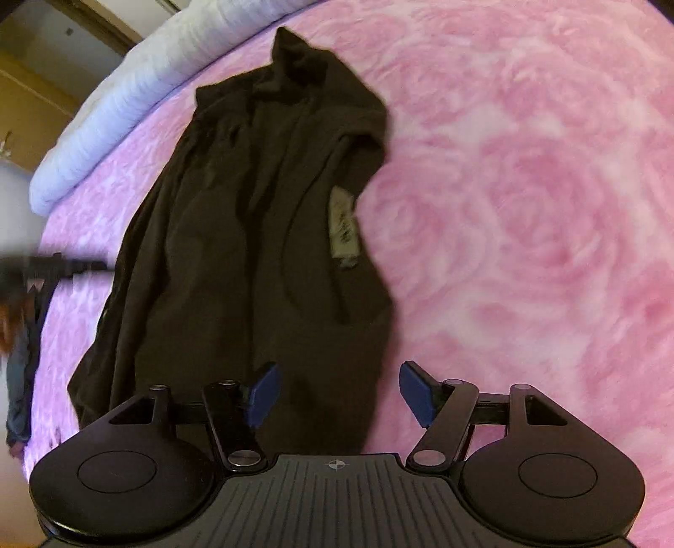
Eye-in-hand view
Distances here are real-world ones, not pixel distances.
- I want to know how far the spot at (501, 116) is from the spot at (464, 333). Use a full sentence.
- The vector from the spot at (501, 116) to the spot at (464, 333) has a length of 19.8 centimeters.
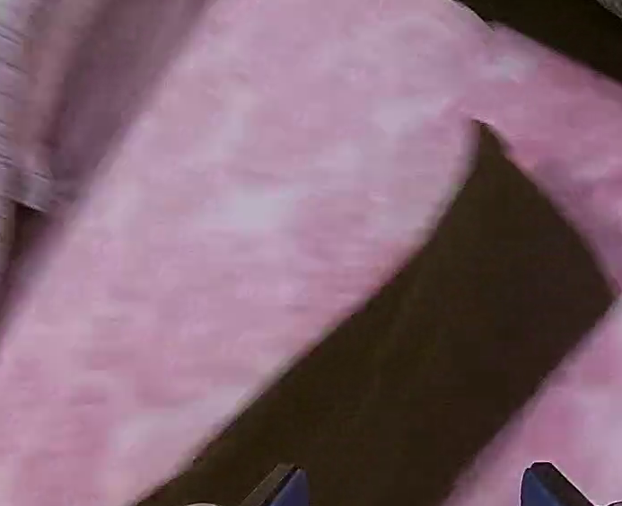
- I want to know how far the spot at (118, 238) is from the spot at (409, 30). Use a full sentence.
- The vector from the spot at (118, 238) to the spot at (409, 30) has a length of 20.3 centimeters.
